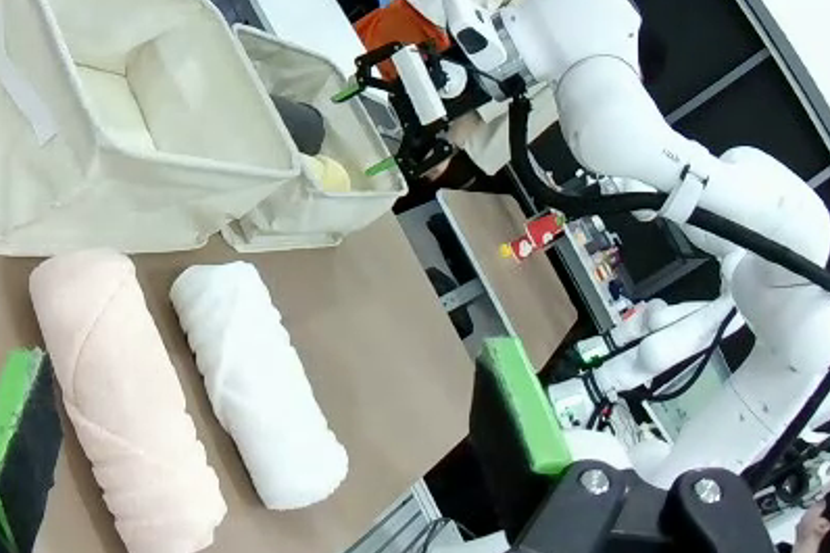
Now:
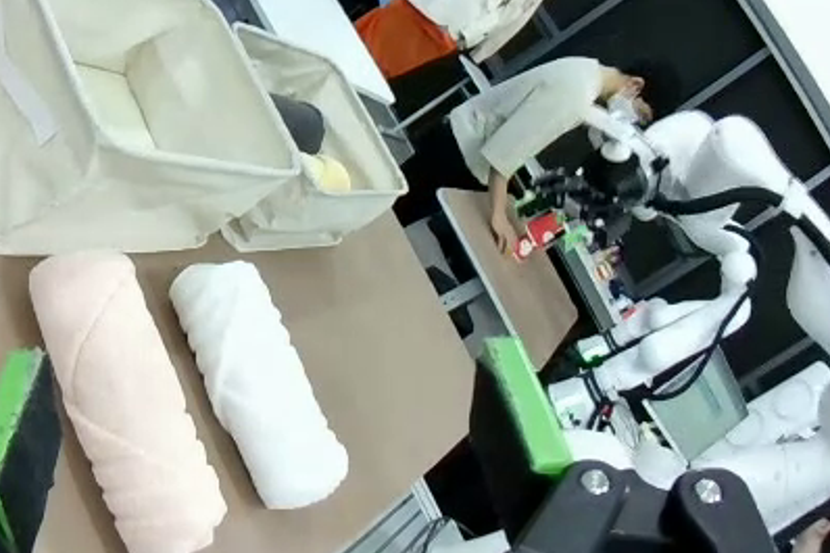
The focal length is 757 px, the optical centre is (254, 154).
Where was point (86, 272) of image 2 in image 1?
[87, 272]
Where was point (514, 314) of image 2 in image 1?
[513, 315]
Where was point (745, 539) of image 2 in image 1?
on the gripper
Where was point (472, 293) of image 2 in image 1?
[472, 294]
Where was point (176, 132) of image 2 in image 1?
[176, 133]
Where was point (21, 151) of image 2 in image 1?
[22, 151]
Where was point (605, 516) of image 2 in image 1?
on the gripper
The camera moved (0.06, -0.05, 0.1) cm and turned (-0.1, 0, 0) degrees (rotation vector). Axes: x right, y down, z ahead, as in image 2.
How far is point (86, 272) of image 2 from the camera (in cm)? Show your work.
Match in image 1: (87, 272)
Lens distortion: small
Without the rotation = (87, 272) rotated by (0.1, 0, 0) degrees = (87, 271)
Disparity in x = 87 - 86 = 1 px, too small to triangulate
Depth by eye: about 48.7 cm
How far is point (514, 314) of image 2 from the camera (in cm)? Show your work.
Match in image 1: (513, 315)
Lens distortion: too large to triangulate
Depth by eye: about 200.6 cm
